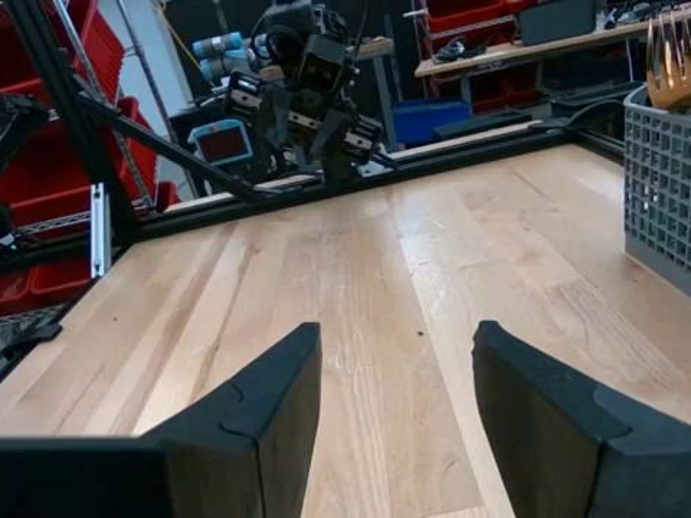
If I'm looking through this camera, how far away is the point at x=403, y=356?
(a) 0.352 metres
(b) 0.181 metres
Answer:
a
Am I right that the point at x=576, y=71 is closer to the camera than the point at x=157, y=291, or not?
(a) Yes
(b) No
Answer:
b
Identify whichever of the point at x=176, y=262 and the point at x=550, y=327 lies farther from the camera.
(a) the point at x=176, y=262
(b) the point at x=550, y=327
Answer:
a
